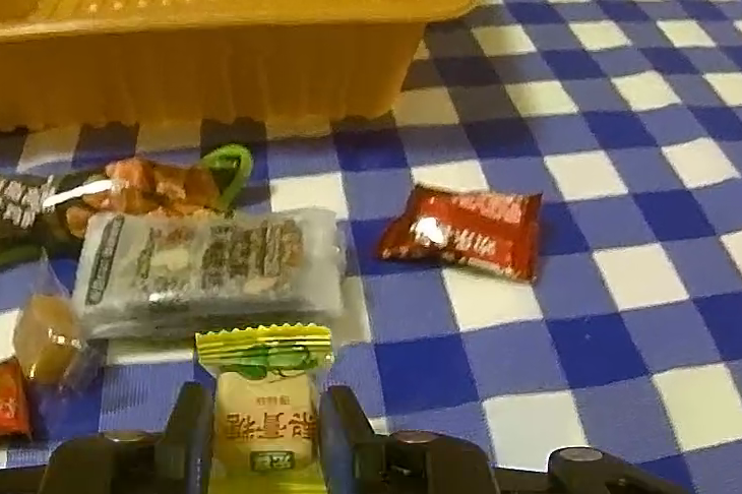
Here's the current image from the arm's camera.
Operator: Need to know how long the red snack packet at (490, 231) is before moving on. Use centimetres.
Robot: 4.8 centimeters.
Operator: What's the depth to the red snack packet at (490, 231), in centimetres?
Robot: 24.6 centimeters.
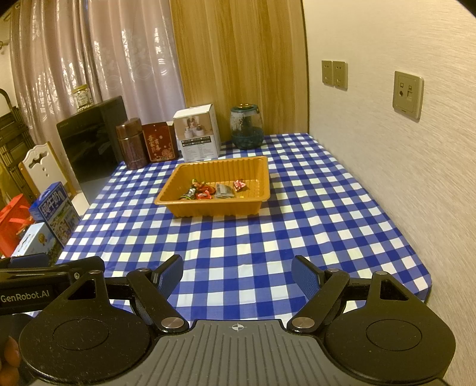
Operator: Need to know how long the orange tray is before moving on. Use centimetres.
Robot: 27.6 centimeters.
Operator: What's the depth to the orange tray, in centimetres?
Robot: 64.4 centimeters.
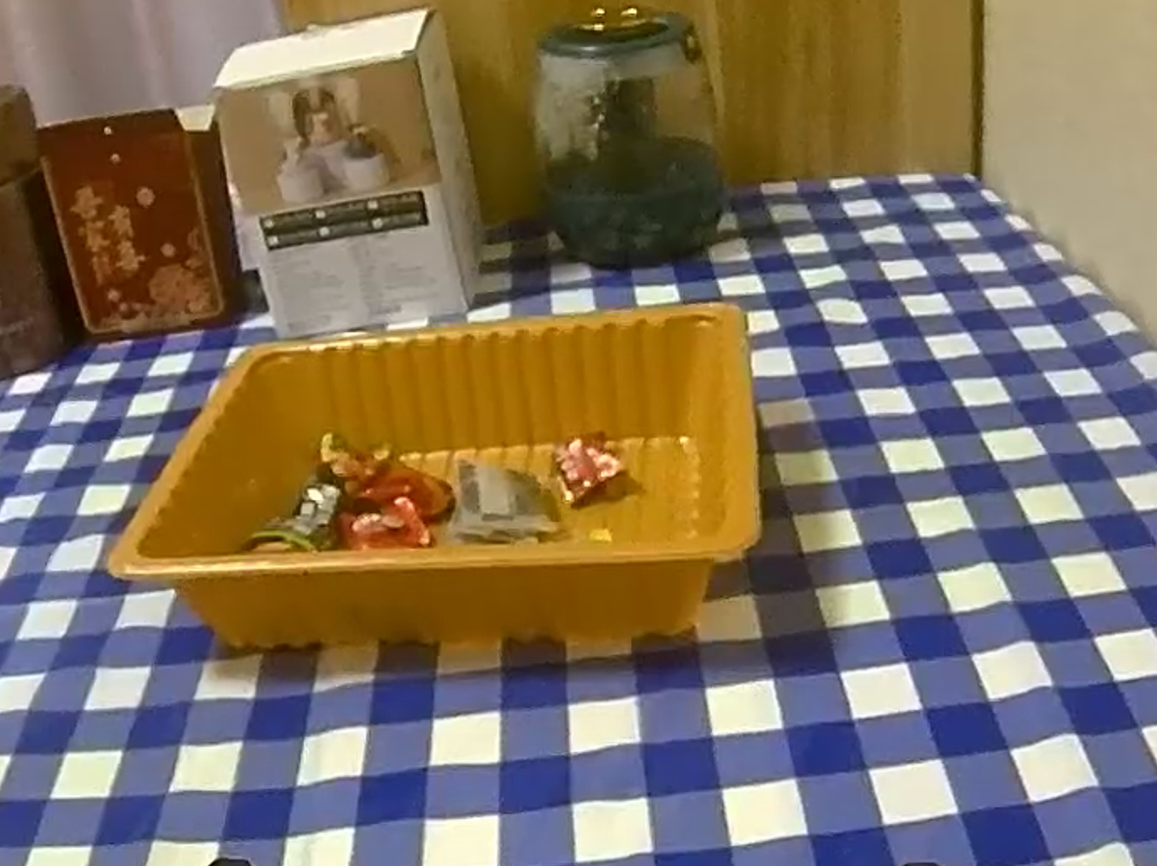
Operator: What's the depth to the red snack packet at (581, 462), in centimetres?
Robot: 63.0 centimeters.
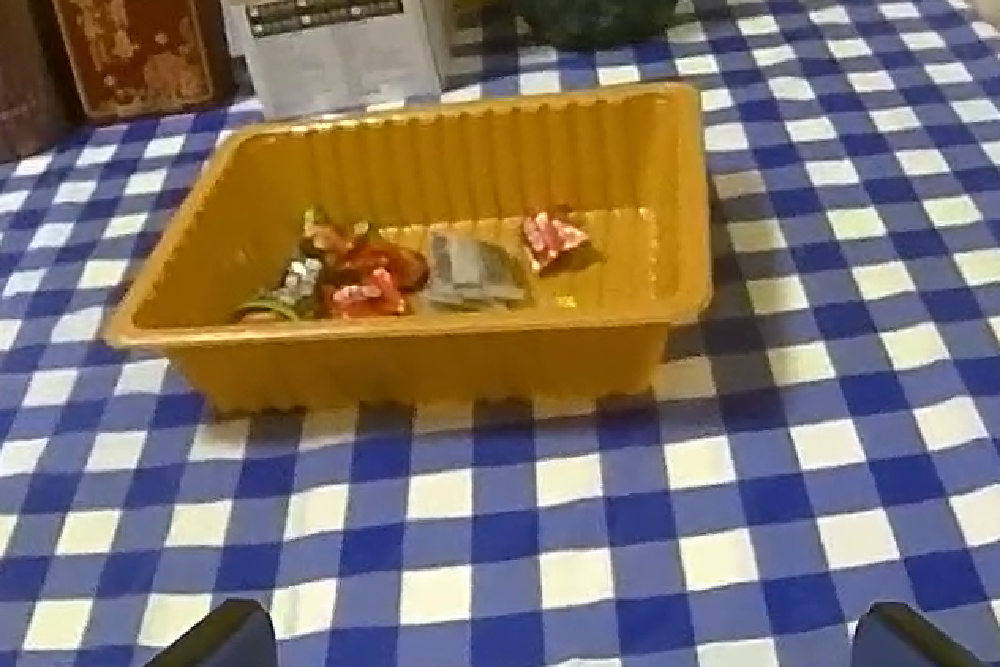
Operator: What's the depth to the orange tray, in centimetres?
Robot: 64.8 centimeters.
